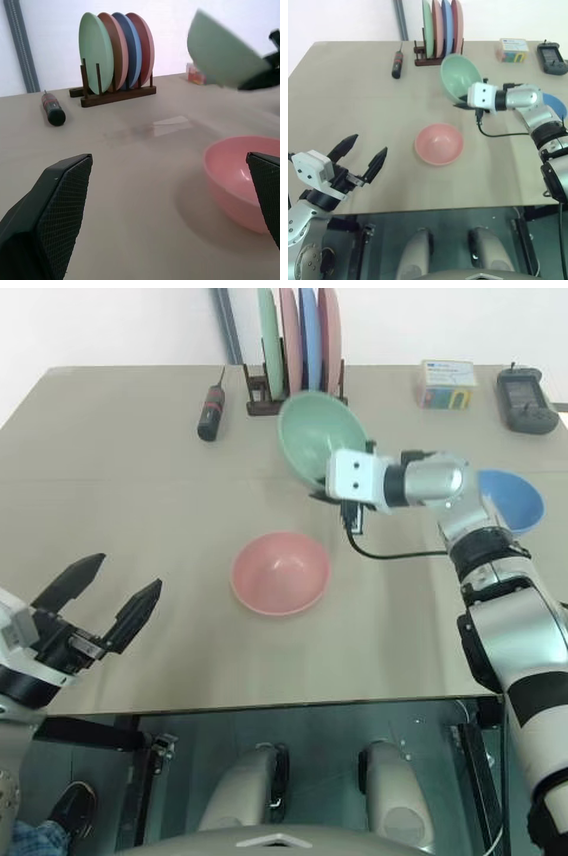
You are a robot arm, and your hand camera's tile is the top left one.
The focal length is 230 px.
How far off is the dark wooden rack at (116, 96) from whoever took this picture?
Its depth is about 60.0 cm.

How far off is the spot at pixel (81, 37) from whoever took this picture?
Its depth is about 57.7 cm.

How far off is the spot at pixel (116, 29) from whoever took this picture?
Its depth is about 53.3 cm.

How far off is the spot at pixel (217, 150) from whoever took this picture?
Its depth is about 28.3 cm.

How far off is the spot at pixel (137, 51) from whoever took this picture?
Its depth is about 55.3 cm.

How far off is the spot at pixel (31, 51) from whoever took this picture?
Its depth is about 77.0 cm.

